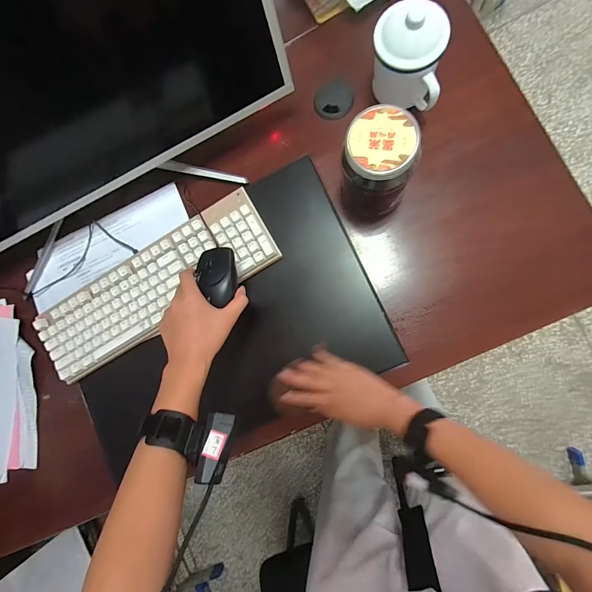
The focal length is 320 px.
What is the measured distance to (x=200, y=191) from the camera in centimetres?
56.5

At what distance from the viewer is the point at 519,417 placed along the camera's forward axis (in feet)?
3.802

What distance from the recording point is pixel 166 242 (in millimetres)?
529

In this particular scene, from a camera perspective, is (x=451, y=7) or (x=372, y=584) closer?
(x=372, y=584)

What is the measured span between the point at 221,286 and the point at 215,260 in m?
0.038

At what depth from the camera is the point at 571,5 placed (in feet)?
3.960

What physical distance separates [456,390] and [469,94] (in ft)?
3.324

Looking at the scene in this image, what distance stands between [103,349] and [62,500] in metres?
0.450

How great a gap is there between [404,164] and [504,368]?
1.097 metres

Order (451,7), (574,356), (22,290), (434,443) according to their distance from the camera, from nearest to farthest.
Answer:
1. (434,443)
2. (451,7)
3. (22,290)
4. (574,356)

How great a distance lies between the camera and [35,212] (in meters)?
0.642

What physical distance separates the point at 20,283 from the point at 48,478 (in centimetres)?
43.6

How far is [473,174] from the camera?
0.501m

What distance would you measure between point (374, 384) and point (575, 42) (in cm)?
157.1

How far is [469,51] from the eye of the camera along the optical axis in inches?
19.51

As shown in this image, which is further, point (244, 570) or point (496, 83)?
point (244, 570)

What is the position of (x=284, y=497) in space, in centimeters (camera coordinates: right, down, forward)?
(-4.2, 77.0, 123.6)

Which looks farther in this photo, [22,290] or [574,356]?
[574,356]

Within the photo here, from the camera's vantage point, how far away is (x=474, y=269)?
1.580 feet

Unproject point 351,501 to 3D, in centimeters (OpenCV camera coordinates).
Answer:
(10.6, 39.2, 61.7)

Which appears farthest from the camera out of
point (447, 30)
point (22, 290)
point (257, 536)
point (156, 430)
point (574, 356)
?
point (257, 536)

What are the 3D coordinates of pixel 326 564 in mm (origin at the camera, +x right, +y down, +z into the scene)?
(44, 392, 474)

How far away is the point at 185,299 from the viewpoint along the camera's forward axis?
39.7 cm
